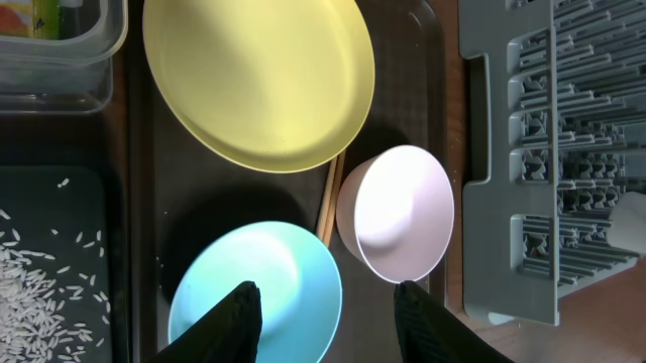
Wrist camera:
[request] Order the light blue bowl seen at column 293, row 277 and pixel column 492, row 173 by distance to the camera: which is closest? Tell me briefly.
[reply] It's the light blue bowl seen at column 293, row 277.
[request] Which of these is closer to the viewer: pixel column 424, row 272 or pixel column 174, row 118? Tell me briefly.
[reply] Pixel column 174, row 118 is closer to the camera.
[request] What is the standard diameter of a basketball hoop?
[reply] A standard basketball hoop has an inside diameter of 18 inches, or about 46 centimetres.
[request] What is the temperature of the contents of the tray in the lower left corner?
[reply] The temperature of those contents cannot be determined from the photo.
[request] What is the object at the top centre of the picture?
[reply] A pale yellow bowl
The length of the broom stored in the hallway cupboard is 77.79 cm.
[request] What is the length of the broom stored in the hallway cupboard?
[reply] 77.79 cm
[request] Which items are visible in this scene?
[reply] Two bowls, a pink cup, chopsticks, dark trays, white grains, a clear container and a grey rack
